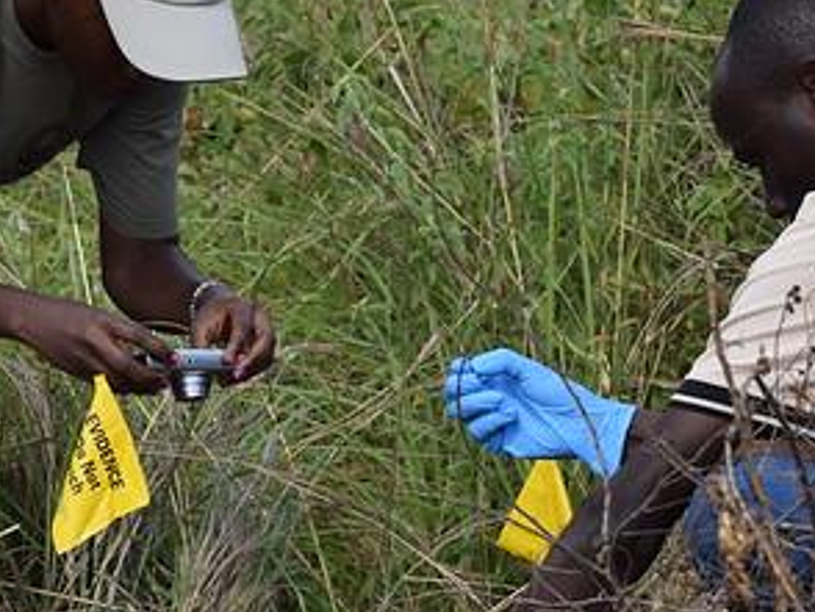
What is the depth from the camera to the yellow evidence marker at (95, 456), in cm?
776.6
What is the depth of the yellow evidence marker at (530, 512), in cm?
775.8
